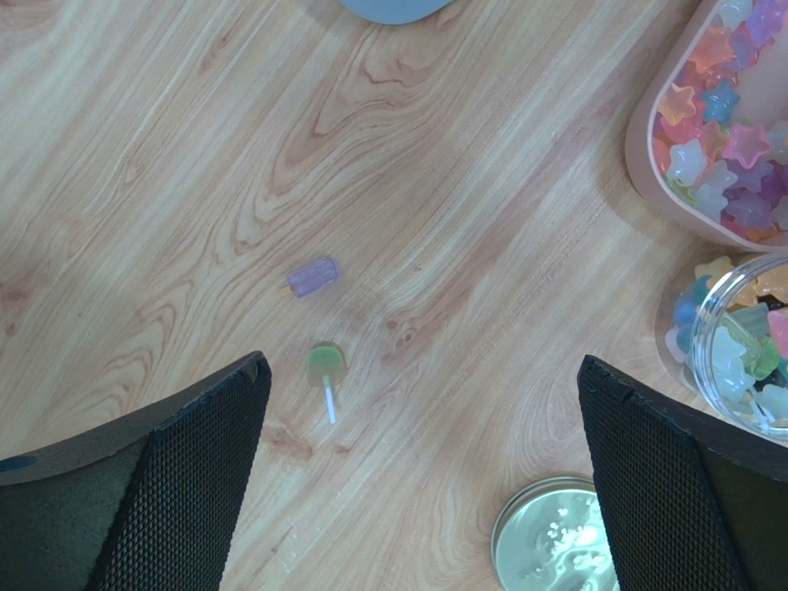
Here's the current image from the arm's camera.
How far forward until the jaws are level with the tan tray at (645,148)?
To be level with the tan tray at (645,148), the gripper must still advance 12.5 centimeters.
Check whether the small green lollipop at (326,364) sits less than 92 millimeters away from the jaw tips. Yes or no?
no
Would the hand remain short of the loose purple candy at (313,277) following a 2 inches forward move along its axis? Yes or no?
yes
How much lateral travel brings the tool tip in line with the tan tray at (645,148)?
The off-center distance of the tan tray at (645,148) from the gripper centerline is 9.9 centimeters right.
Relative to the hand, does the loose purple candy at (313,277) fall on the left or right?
To bring the tool in line with the loose purple candy at (313,277), nudge it left.
